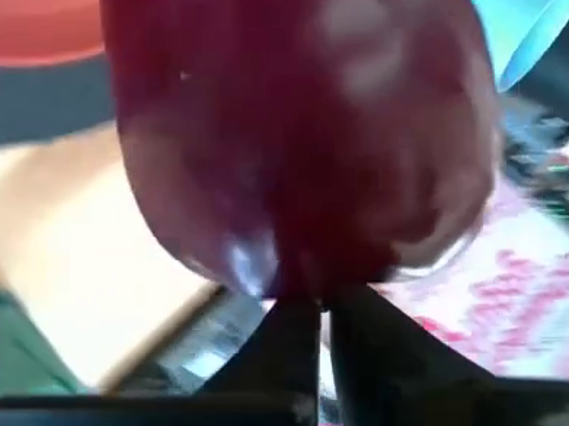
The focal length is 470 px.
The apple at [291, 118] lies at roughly 8.8 centimeters from the camera.
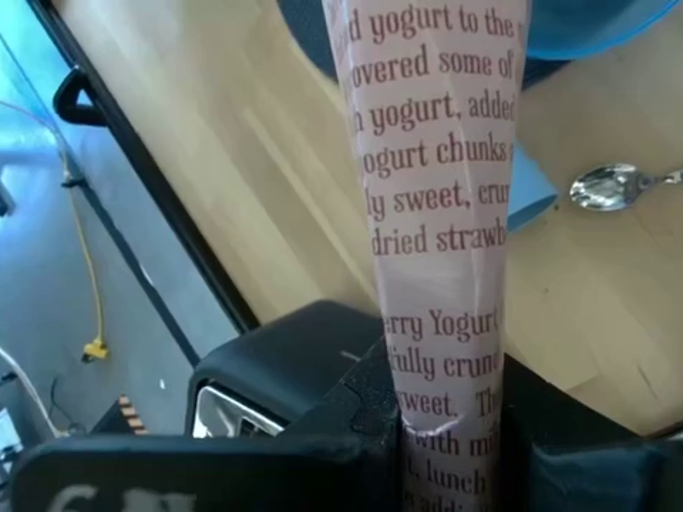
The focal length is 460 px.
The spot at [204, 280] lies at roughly 56.7 centimeters from the camera.
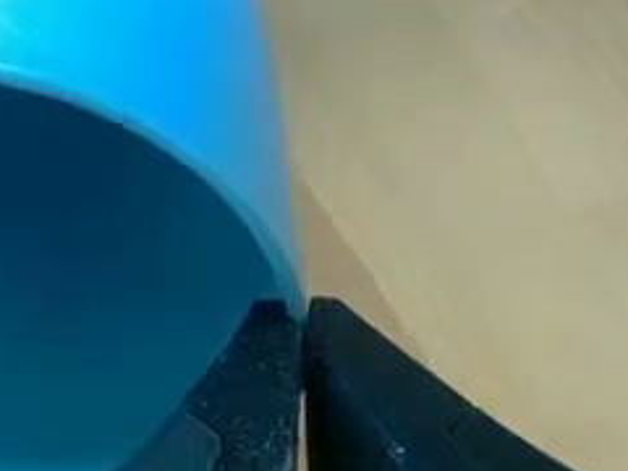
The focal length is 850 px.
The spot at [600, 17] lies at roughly 17.4 centimeters from the camera.
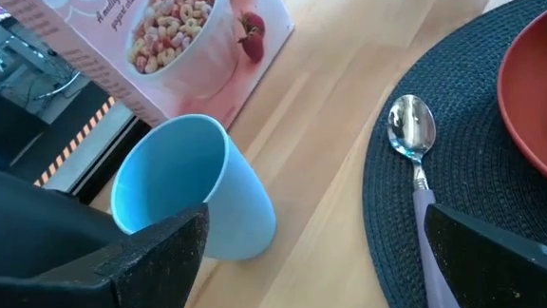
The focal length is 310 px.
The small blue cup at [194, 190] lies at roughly 22.3 centimeters from the camera.
